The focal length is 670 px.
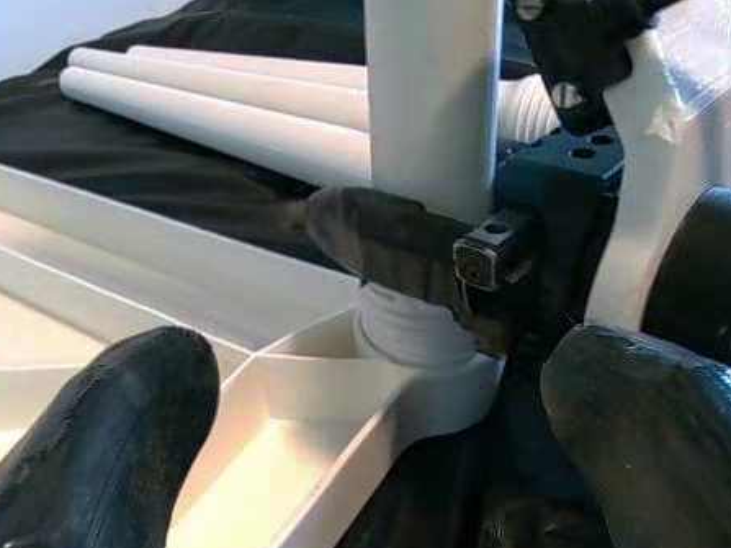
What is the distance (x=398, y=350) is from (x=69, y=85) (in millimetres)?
377

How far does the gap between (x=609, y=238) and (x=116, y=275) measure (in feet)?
0.70

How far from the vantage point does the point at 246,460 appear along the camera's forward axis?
7.77 inches

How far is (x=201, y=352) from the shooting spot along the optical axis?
0.10 meters

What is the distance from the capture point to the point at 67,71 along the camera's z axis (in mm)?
467

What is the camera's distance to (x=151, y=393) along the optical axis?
0.08 meters

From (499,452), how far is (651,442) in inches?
4.79

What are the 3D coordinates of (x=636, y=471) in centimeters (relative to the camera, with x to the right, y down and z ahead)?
(3.2, 2.3, 7.8)

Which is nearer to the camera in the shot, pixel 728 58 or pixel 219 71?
pixel 728 58

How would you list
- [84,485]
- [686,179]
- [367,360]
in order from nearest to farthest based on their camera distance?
[84,485] < [686,179] < [367,360]

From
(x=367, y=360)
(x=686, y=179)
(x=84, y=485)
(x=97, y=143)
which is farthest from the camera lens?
(x=97, y=143)

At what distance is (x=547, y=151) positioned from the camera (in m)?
0.15

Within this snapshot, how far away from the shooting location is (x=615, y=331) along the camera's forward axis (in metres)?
0.09

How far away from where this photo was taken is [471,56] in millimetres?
152

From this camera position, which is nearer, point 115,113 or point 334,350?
point 334,350

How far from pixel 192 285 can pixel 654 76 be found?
0.20m

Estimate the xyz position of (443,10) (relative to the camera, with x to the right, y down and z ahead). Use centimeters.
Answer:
(1.7, -5.6, 14.6)

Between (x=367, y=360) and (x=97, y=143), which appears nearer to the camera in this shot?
(x=367, y=360)

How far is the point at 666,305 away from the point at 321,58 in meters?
0.38

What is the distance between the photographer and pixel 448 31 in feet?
0.49

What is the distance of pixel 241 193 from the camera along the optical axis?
0.35 m

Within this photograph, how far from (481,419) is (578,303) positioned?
0.07 m

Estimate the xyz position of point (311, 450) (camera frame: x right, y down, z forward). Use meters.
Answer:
(-0.016, 0.054, 0.199)
